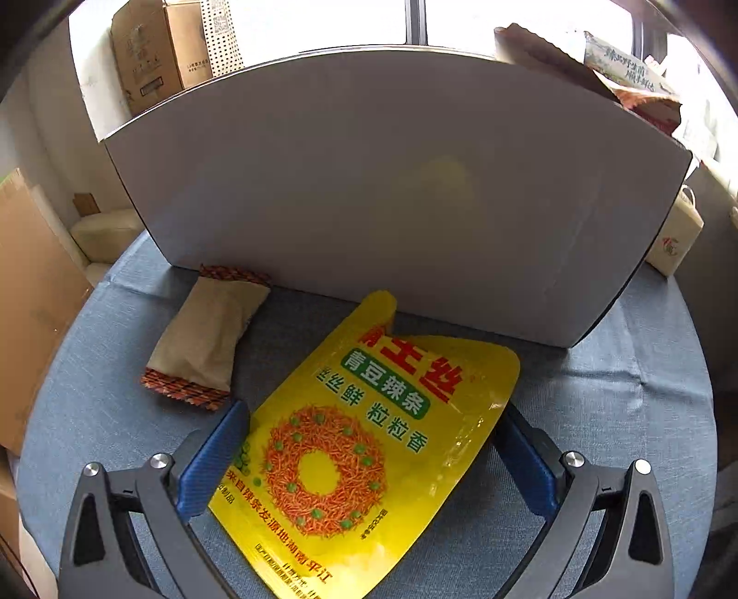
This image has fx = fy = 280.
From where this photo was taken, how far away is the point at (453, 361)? About 10 cm
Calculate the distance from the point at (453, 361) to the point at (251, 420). About 8 cm
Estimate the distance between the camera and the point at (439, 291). About 12 cm
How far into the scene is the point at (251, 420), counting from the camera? About 10 cm
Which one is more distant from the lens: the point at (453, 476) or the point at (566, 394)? The point at (566, 394)
